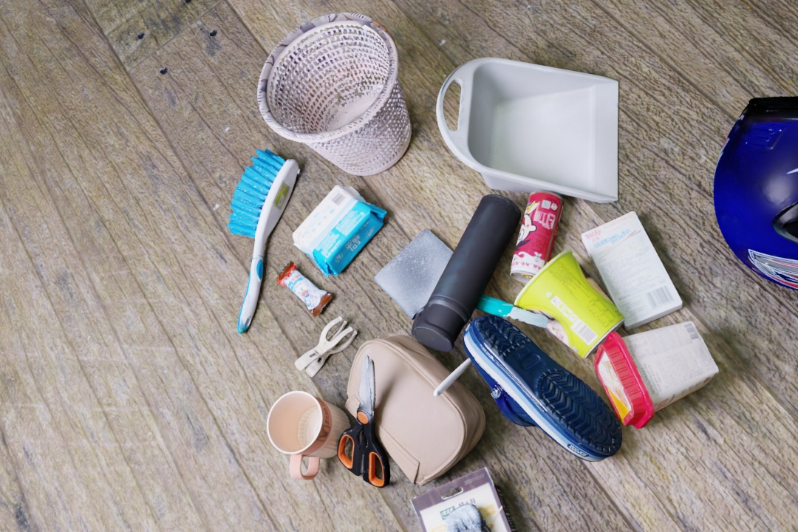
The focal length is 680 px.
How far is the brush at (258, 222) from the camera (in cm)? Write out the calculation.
Edges: (294, 159), (238, 332)
Physical span across the line of sight ≈ 30.6 cm
Apparent span = √((294 - 238)² + (332 - 159)²) = 182 px
Depth = focal length · physical span / apparent span = 680 · 30.6 / 182 = 114.3 cm
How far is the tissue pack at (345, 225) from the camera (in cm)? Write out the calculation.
Edges: (381, 208), (323, 273)
Physical span across the line of sight ≈ 14.0 cm
Apparent span = √((381 - 323)² + (273 - 208)²) = 87 px
Depth = focal length · physical span / apparent span = 680 · 14.0 / 87 = 109.4 cm
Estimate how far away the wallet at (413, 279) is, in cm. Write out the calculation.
Edges: (390, 297), (446, 245)
Physical span across the line of sight ≈ 12.0 cm
Apparent span = √((446 - 390)² + (297 - 245)²) = 76 px
Depth = focal length · physical span / apparent span = 680 · 12.0 / 76 = 107.4 cm
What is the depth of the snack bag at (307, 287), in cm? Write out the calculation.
Edges: (281, 271), (325, 307)
Physical span across the line of sight ≈ 9.1 cm
Apparent span = √((325 - 281)² + (307 - 271)²) = 57 px
Depth = focal length · physical span / apparent span = 680 · 9.1 / 57 = 108.6 cm
